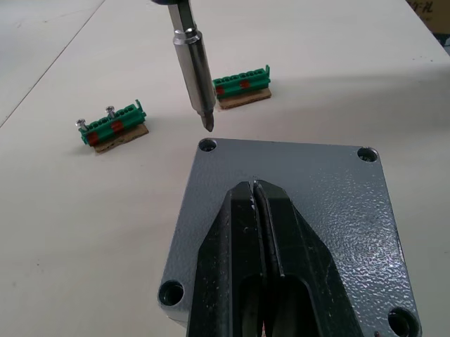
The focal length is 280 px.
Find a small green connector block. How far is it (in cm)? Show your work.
Pixel: (255, 80)
Edge pixels: (240, 73), (245, 92)
Apparent span = sqrt((245 - 240)^2 + (92 - 73)^2) = 20 px
Actual span ≈ 1.6 cm
Distance = focal length * actual span / apparent span = 280 * 1.6 / 20 = 22.4 cm
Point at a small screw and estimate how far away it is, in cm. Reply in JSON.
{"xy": [80, 123], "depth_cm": 18.8}
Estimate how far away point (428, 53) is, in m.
0.252
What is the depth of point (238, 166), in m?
0.112
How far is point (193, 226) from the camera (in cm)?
9.6
